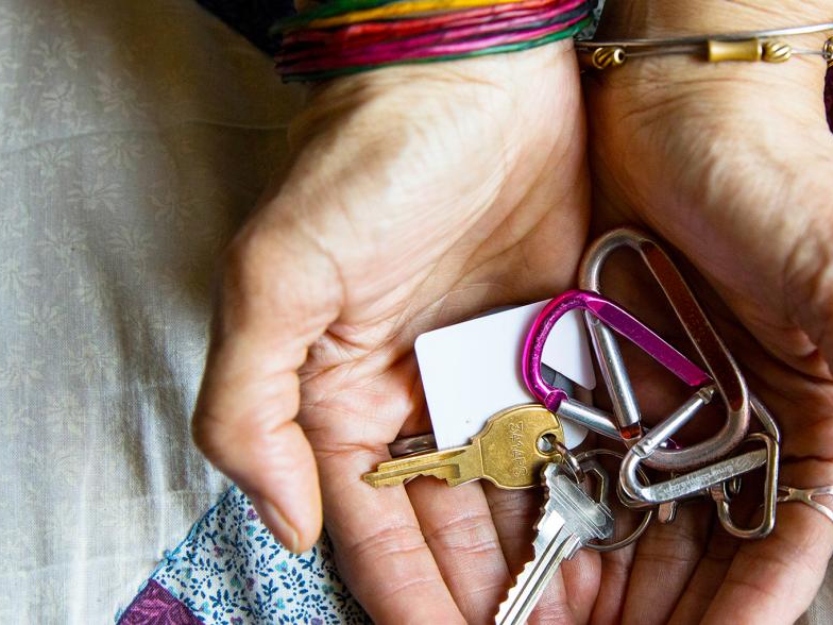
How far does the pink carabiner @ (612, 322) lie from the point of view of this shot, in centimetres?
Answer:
32.2 cm
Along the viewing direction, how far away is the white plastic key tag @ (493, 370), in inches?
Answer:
12.9 in
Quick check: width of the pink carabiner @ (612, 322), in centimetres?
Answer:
2.9 cm
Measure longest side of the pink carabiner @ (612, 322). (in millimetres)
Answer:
44 mm
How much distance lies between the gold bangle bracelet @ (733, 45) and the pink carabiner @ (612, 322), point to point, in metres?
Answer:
0.069 m
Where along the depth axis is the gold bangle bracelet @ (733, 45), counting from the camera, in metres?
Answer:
0.314 m
